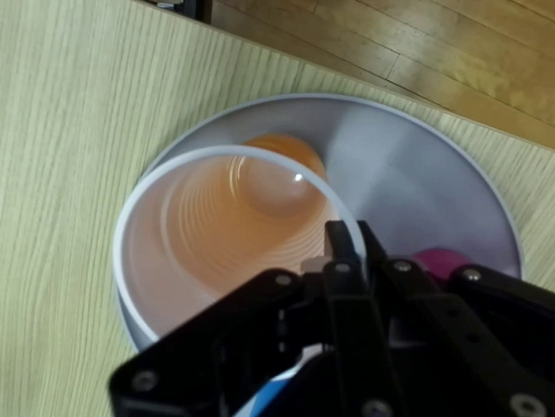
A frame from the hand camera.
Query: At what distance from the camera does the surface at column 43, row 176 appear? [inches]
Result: 11.5 inches, roughly.
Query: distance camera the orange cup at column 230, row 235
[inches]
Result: Close to 8.6 inches.
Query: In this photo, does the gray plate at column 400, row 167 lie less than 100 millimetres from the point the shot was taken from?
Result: no
